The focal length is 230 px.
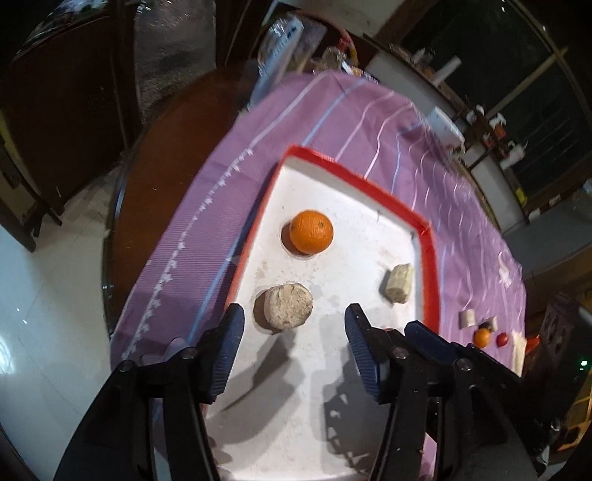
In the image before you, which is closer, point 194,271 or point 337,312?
point 194,271

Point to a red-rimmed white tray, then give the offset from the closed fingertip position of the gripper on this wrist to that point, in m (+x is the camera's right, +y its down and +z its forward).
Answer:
(353, 178), offset (0.063, -0.110, 0.099)

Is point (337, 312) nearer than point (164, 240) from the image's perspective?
No

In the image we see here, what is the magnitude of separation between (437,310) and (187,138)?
0.352 metres

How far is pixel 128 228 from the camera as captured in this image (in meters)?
0.170

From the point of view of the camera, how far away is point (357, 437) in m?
0.148

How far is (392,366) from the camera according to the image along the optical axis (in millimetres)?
69

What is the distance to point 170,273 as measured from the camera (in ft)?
0.520

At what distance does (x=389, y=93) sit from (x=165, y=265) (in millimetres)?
404

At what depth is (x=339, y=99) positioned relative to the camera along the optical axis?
256 mm

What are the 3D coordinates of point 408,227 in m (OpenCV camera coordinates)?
(0.147, -0.028, 0.268)

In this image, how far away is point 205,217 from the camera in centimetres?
17.8

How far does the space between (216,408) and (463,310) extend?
0.349 metres

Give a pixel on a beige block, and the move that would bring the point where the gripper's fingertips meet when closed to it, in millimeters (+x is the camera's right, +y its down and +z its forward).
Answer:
(399, 283), offset (100, -2, 70)

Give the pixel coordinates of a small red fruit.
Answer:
(502, 339)

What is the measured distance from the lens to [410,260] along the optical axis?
0.840 ft

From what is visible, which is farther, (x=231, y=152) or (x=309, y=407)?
(x=231, y=152)

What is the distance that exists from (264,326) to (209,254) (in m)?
0.070

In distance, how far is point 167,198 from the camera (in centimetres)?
19.5

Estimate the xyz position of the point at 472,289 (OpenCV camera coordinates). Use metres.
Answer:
(0.305, 0.070, 0.300)
